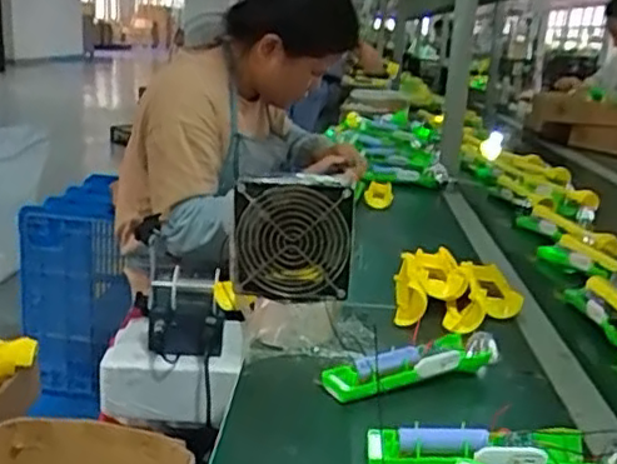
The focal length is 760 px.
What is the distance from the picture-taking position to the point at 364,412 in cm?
66.6

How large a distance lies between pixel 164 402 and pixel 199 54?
2.041ft

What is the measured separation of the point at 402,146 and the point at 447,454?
4.133ft

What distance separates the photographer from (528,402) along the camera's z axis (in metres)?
0.700

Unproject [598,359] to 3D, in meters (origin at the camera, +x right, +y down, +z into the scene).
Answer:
(0.328, 0.144, 0.864)

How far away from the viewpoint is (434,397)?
0.704 metres

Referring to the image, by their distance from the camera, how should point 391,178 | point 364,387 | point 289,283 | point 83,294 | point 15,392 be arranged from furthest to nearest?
point 83,294, point 391,178, point 15,392, point 289,283, point 364,387

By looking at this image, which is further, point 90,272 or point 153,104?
point 90,272

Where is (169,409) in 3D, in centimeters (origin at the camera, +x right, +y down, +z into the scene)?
(-20.4, 26.1, 110.7)

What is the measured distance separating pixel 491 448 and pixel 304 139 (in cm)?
110.4

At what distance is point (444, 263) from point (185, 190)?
1.569ft

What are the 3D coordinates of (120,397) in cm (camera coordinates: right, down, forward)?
(-27.5, 24.2, 110.4)

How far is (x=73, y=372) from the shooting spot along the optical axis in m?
2.063

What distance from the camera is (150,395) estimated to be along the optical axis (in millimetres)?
1114

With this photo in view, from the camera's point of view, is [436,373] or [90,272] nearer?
[436,373]

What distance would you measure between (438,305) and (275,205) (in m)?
0.246

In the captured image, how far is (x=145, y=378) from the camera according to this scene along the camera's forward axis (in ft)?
3.682

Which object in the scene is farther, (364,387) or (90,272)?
(90,272)

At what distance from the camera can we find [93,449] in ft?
2.699

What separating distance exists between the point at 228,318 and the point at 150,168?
0.321m

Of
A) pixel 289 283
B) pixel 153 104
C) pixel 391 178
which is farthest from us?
pixel 391 178

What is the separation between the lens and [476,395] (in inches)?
28.07

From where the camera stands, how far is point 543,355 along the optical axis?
79.6cm
